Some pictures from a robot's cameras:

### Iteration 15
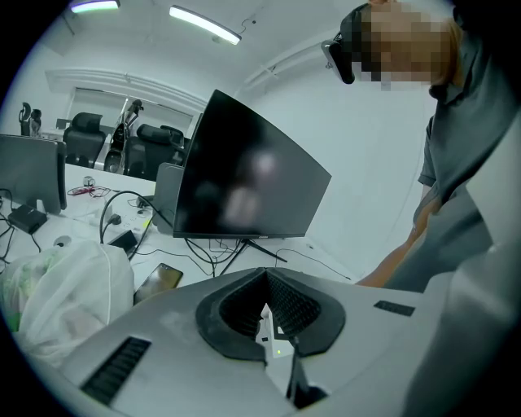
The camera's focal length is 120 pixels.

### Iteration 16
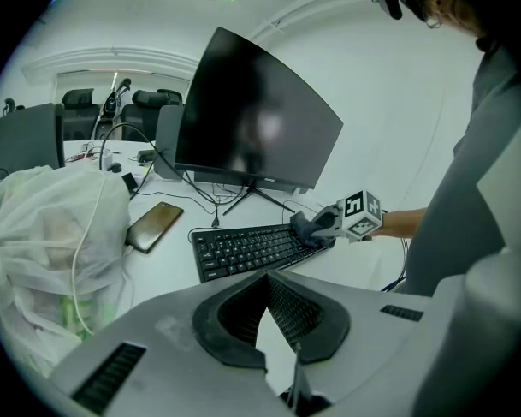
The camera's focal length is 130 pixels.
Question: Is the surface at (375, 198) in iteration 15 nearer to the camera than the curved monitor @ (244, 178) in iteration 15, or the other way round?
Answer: the curved monitor @ (244, 178) in iteration 15

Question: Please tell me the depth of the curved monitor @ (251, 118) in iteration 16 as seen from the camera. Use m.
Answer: 0.308 m

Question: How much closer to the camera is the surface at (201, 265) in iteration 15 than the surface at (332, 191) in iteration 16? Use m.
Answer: 0.559 m

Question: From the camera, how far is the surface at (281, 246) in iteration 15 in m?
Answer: 0.680 m

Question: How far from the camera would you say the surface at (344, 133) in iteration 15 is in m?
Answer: 0.882 m

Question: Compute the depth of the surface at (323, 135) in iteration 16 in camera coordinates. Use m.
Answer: 0.470 m

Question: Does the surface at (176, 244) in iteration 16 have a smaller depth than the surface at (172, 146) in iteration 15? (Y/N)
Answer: Y

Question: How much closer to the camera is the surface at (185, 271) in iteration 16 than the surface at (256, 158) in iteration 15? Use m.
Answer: 0.116 m

